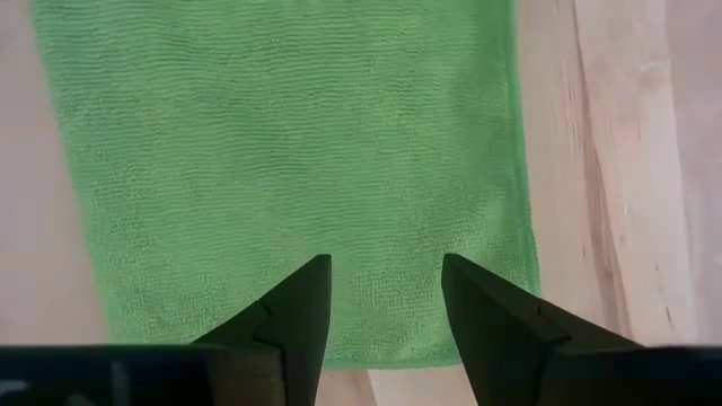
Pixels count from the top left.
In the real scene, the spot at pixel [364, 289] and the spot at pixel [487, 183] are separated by 0.080 m, point to point.
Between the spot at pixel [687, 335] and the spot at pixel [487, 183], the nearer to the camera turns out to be the spot at pixel [487, 183].
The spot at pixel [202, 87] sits 0.158 m from the camera.
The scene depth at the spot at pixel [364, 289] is 0.181 m.
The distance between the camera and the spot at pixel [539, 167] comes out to 0.184 m.
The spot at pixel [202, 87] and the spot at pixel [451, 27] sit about 0.115 m from each other.
